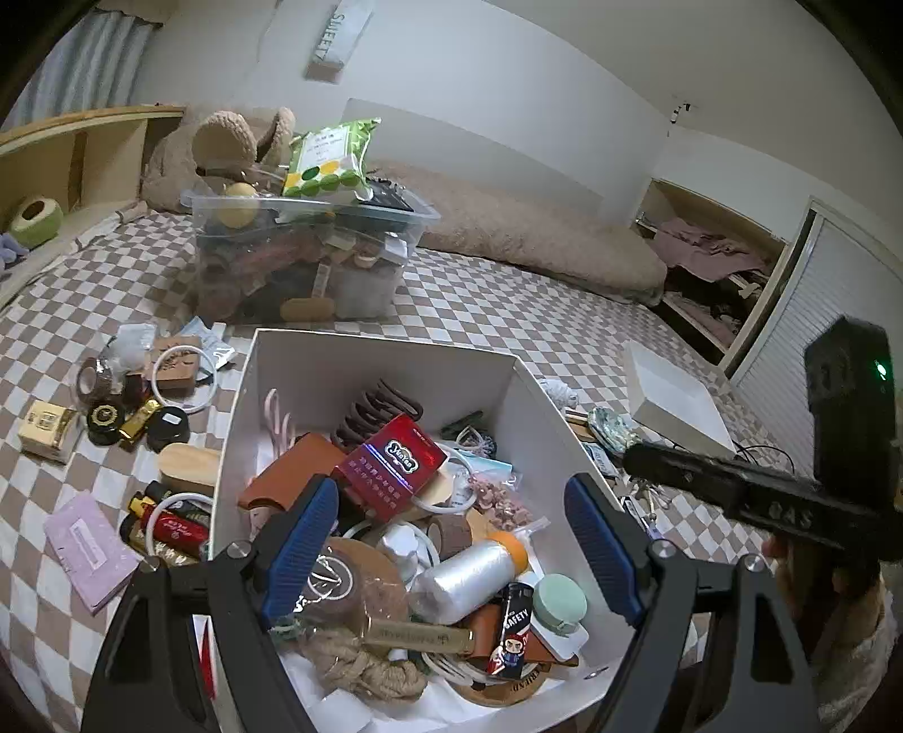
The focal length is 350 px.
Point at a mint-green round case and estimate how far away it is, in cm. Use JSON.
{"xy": [559, 601], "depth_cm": 22.3}
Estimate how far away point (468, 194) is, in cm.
99.0
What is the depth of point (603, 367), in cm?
72.1
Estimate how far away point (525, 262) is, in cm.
105.8
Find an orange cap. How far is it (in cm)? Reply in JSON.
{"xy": [513, 551], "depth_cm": 23.6}
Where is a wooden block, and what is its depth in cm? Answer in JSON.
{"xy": [189, 463], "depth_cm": 23.1}
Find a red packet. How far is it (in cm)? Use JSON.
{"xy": [390, 466], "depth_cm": 25.8}
